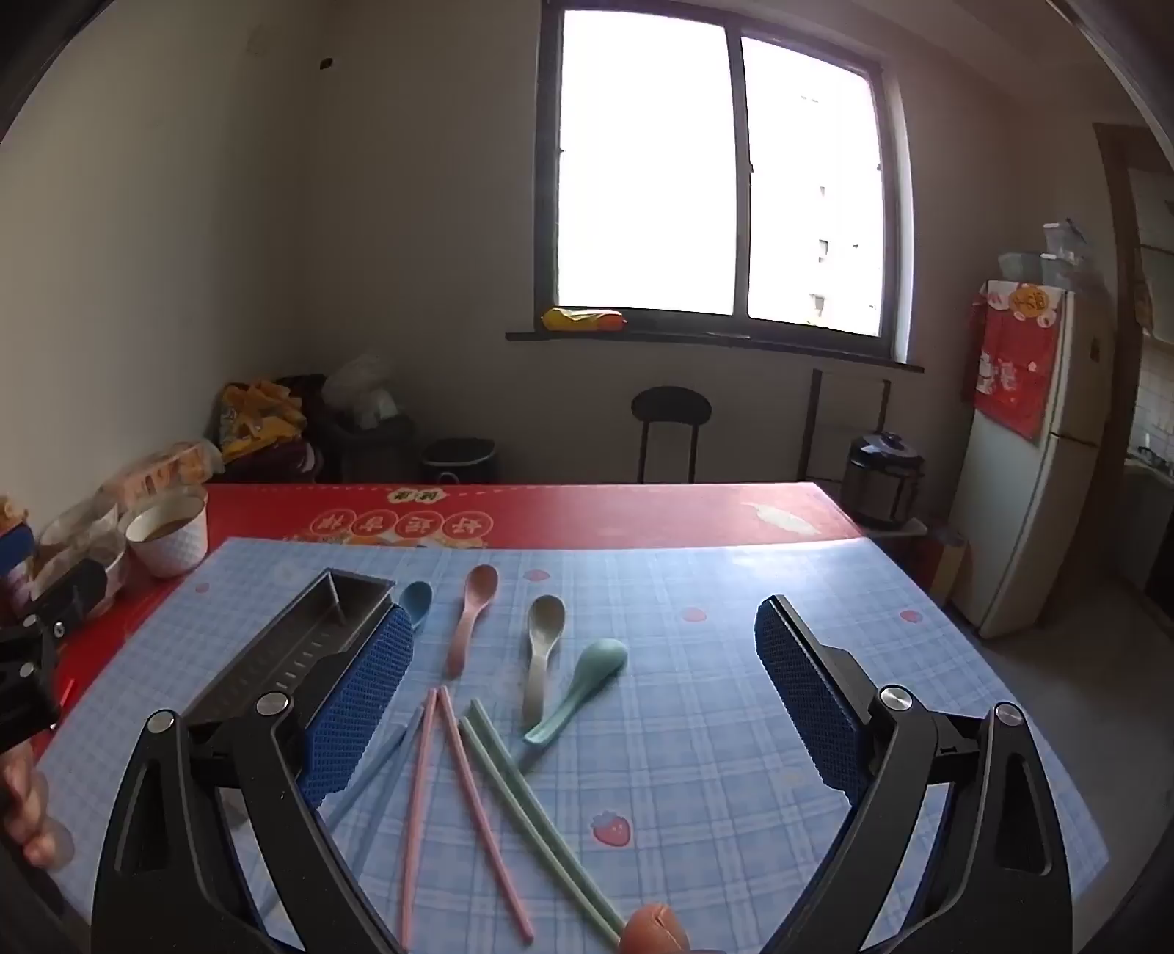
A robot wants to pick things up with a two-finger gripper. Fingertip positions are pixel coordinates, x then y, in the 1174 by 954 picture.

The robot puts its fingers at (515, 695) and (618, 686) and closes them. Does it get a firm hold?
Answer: Yes

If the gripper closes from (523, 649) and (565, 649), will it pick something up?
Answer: Yes

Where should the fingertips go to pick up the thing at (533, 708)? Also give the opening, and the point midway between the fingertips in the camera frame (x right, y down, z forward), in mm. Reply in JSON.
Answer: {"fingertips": [[522, 668], [623, 680]], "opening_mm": 88, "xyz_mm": [-6, 162, 368]}

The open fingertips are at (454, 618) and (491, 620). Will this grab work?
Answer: Yes

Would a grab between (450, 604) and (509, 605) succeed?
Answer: Yes

